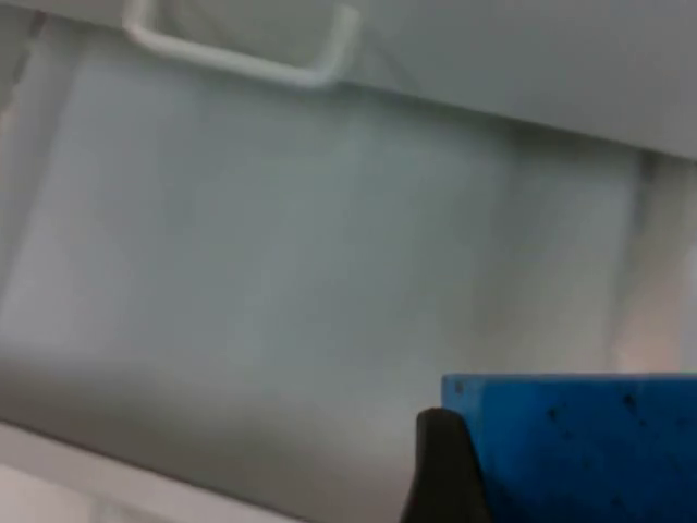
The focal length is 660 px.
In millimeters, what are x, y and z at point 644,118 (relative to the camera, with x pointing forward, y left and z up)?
(211, -93, 51)

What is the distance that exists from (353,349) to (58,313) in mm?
144

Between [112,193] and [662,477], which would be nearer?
[662,477]

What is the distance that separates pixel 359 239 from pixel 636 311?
0.13 meters

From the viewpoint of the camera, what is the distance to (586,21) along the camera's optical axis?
0.591ft

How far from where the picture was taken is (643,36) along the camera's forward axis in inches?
7.08

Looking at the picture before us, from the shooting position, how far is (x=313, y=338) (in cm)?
31.1

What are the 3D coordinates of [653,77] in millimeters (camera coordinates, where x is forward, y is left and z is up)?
(193, -88, 59)

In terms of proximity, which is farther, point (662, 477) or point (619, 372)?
point (619, 372)

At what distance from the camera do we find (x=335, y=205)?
13.09 inches

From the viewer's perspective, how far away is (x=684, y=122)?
0.21 m

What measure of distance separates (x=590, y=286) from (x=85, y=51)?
26.2cm

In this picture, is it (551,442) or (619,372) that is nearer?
(551,442)

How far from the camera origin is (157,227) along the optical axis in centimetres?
33.5

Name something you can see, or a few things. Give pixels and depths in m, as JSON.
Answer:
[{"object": "block", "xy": [577, 447], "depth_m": 0.098}]

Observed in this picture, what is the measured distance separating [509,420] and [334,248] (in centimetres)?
23.0

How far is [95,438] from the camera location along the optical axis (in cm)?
30.1

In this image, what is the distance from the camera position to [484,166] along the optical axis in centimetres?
31.8
